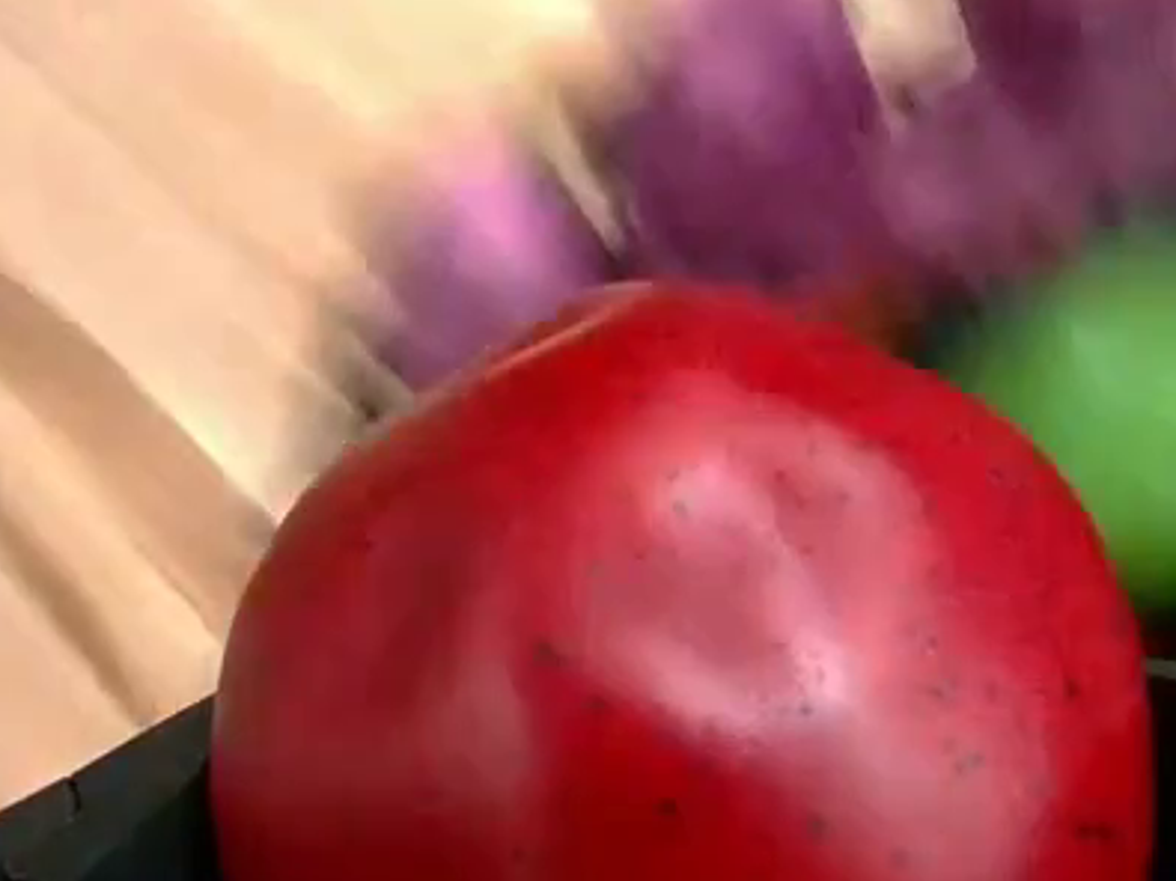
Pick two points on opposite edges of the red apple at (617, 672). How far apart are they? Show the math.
True span ≈ 7.1 cm
Endpoints: (224, 672), (1141, 672)
Span in pixels = 1141 − 224 = 917 px
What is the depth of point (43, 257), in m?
0.400
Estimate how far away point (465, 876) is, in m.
0.063
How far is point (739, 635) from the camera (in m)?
0.064
